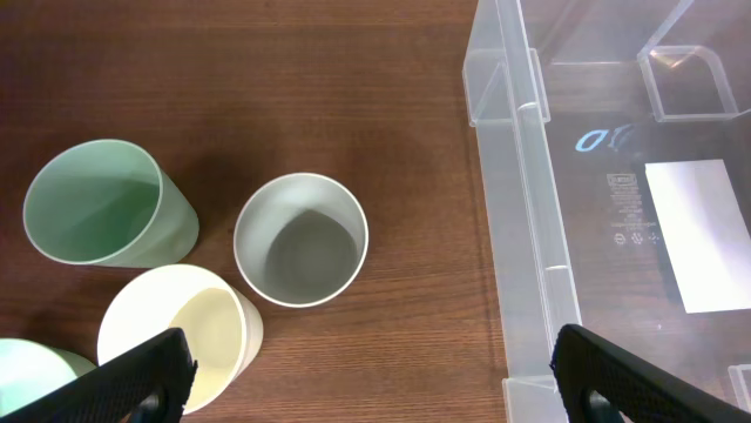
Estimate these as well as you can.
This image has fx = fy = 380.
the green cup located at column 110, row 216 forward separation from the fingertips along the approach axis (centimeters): 17.8
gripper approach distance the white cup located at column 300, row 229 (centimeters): 19.0
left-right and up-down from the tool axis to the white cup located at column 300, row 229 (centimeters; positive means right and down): (-5.8, +7.0)
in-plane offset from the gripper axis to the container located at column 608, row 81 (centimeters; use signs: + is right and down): (+21.5, -2.7)
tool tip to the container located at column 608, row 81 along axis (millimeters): 297
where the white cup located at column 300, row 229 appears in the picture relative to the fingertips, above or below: above
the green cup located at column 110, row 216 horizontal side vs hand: left
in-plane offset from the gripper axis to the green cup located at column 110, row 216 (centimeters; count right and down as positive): (-19.6, +5.4)
